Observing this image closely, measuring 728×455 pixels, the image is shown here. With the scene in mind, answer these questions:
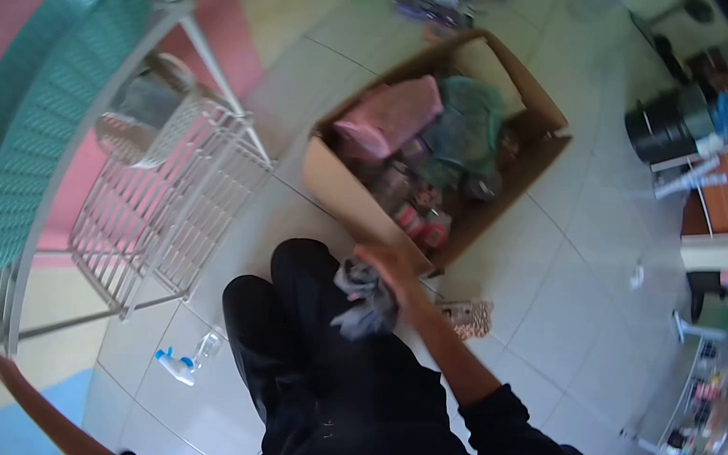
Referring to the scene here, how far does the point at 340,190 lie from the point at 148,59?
15.93 inches

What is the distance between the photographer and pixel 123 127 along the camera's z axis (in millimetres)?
338

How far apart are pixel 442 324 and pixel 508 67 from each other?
62.7 cm

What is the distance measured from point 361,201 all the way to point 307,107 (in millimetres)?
391

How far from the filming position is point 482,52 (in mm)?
570

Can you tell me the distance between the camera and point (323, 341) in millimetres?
456

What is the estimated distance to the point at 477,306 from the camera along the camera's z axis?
697 mm

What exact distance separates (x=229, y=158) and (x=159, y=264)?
1.052 feet

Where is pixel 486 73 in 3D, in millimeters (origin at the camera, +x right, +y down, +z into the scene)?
(296, -376, 583)

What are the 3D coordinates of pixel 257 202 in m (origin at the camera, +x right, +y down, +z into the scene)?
(-0.251, -0.061, 0.651)

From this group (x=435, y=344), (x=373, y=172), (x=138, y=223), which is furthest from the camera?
(x=373, y=172)

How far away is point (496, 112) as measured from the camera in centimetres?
54.9

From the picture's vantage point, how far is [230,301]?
1.754ft

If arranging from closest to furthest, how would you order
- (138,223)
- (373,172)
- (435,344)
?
(435,344) → (138,223) → (373,172)

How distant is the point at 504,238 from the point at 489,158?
29.0 cm

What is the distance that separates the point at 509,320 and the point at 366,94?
695 millimetres

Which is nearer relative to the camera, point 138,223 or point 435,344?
point 435,344

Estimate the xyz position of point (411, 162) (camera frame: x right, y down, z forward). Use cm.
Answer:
(10.1, -14.0, 60.1)

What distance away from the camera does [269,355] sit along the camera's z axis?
448 millimetres

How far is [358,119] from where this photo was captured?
48.7cm

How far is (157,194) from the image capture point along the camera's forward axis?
379 millimetres

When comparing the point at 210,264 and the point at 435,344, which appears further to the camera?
the point at 210,264
